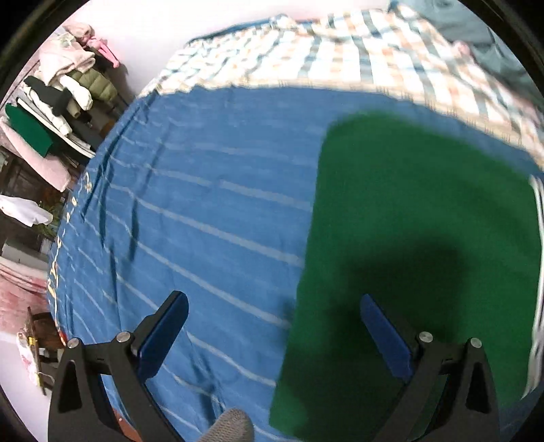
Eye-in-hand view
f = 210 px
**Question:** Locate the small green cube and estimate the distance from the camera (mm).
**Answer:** I can't spot any small green cube.

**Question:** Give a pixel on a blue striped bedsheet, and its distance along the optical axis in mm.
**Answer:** (204, 204), 295 mm

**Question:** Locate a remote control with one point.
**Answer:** No remote control in view, so I can't say.

